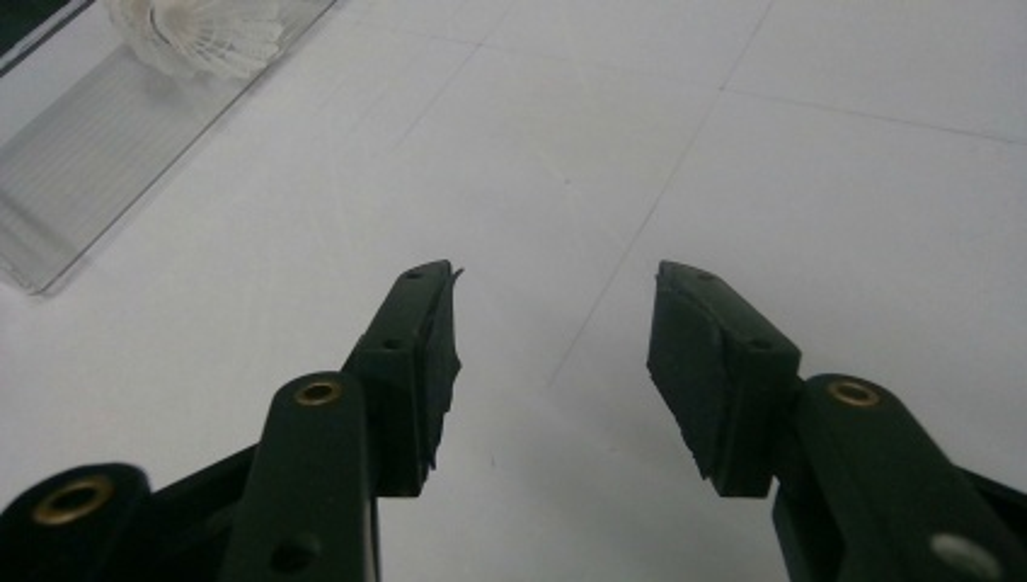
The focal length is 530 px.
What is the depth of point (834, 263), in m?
0.160
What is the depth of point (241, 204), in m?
0.247
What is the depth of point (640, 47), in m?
0.230
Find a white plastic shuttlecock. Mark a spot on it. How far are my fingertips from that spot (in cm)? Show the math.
Where the fingertips would meet: at (554, 321), depth: about 11.2 cm
White plastic shuttlecock: at (187, 35), depth: about 29.8 cm
Ahead = object depth - fingertip depth = 29.8 - 11.2 = 18.6 cm
Right of the fingertips: about -19.4 cm
Down from the fingertips: about -15.2 cm
Straight-line distance = sqrt(ahead^2 + right^2 + down^2) = sqrt(18.6^2 + (-19.4)^2 + (-15.2)^2) = 30.9 cm
